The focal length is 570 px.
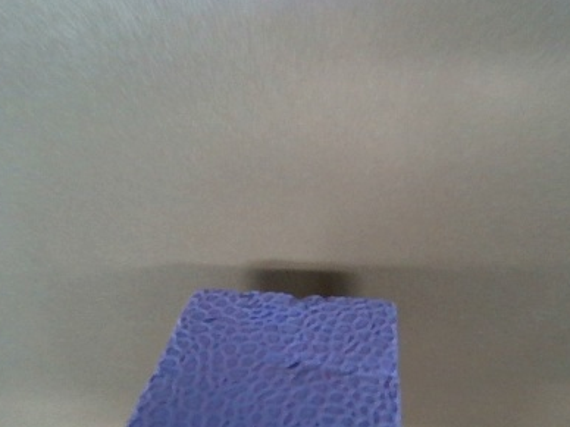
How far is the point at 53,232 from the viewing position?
0.194 metres

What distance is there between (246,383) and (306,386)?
14 millimetres

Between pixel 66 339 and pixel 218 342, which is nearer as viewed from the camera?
pixel 218 342

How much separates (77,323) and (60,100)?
0.081 metres

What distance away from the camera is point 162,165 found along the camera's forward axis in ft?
0.584

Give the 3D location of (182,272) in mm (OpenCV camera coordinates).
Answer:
(-34, 20, 192)

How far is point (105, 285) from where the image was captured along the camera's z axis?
19.9 cm

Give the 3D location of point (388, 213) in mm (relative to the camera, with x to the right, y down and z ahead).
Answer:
(32, 0, 172)

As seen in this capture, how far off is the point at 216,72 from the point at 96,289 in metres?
0.088

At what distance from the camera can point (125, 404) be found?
0.719ft

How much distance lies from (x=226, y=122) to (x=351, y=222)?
48 millimetres

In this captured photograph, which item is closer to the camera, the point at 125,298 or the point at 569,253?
the point at 569,253

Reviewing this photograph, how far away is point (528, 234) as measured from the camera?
0.168 meters

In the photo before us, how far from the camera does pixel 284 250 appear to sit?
18.3cm

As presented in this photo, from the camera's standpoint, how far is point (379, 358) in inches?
5.34

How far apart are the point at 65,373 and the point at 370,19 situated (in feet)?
0.552

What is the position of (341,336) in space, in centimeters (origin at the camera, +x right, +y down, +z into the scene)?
(1.5, 3.2, 14.4)

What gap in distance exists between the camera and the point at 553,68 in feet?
0.491

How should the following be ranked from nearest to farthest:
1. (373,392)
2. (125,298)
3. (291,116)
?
(373,392) → (291,116) → (125,298)

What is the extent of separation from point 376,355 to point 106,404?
0.430 ft

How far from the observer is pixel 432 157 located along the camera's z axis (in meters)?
0.164

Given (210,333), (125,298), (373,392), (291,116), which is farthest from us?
(125,298)
